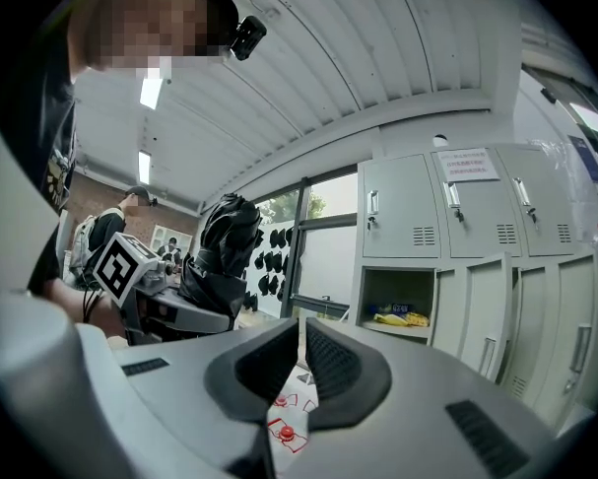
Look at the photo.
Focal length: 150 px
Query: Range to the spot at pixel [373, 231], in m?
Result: approx. 0.5 meters
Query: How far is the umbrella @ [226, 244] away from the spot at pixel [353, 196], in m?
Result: approx. 1.6 meters
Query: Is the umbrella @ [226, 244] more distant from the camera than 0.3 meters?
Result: no
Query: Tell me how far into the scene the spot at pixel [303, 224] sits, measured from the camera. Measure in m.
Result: approx. 1.7 meters
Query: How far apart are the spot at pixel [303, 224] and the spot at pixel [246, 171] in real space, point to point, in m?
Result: approx. 1.6 meters
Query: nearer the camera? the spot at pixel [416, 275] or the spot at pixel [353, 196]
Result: the spot at pixel [416, 275]
